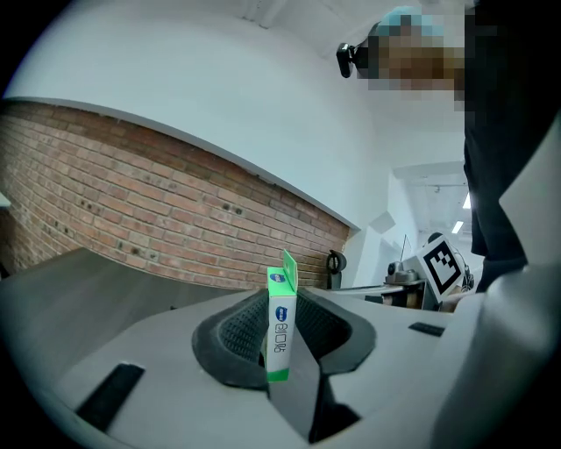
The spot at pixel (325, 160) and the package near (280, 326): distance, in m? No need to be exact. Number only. 0.96
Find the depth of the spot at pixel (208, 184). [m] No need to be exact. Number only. 0.61
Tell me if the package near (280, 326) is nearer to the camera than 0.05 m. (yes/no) No
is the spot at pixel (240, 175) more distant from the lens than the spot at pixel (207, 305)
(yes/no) Yes
